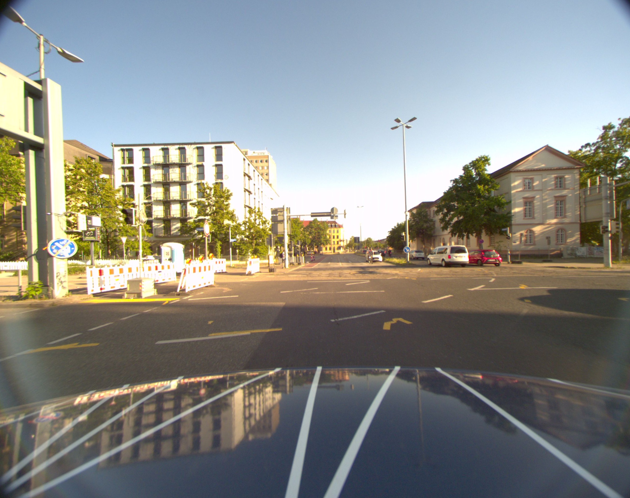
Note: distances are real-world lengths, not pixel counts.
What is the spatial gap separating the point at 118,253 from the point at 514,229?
59.3m

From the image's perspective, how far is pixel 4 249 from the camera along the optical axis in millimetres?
30706

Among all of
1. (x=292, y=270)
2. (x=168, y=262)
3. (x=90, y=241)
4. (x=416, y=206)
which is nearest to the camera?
(x=168, y=262)

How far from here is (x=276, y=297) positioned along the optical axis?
327 inches

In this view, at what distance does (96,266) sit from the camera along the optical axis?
76.0 feet

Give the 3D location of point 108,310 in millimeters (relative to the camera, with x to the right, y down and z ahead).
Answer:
(-6161, 1828, 6980)

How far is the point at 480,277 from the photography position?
12.0 meters

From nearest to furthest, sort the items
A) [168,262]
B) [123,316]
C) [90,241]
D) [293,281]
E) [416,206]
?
1. [123,316]
2. [293,281]
3. [168,262]
4. [90,241]
5. [416,206]

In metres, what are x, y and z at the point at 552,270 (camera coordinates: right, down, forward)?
(15.13, 1.41, 14.38)

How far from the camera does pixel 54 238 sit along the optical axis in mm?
32140

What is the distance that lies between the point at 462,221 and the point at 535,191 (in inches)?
381

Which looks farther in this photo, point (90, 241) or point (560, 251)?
point (560, 251)

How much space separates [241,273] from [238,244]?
16399mm

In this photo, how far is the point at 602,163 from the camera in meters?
30.7

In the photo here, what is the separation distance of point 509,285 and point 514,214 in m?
31.8

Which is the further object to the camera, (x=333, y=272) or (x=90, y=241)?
(x=90, y=241)

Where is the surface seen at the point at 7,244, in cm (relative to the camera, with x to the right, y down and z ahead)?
(-3907, -55, 3016)

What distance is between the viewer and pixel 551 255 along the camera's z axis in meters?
29.7

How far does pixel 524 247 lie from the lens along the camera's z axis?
32755 millimetres

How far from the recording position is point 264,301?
7562 millimetres

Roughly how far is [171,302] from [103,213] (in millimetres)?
25079

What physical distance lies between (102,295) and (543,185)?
48.6 m

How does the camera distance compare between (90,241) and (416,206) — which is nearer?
(90,241)
